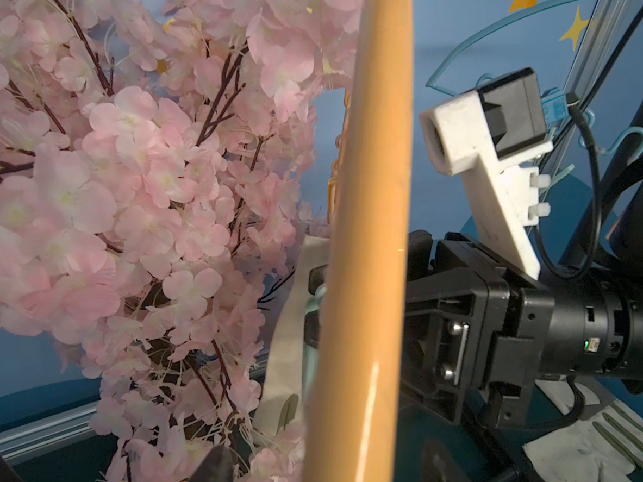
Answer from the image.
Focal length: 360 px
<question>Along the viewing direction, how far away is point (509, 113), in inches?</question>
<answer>6.1</answer>
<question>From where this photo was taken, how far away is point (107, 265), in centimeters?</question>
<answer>19.4</answer>
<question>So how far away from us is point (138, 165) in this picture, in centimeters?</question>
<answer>23.7</answer>
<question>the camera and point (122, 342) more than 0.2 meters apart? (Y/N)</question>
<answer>Y</answer>
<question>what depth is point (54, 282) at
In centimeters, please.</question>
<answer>18.9</answer>
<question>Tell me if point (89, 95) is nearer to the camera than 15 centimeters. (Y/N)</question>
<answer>N</answer>
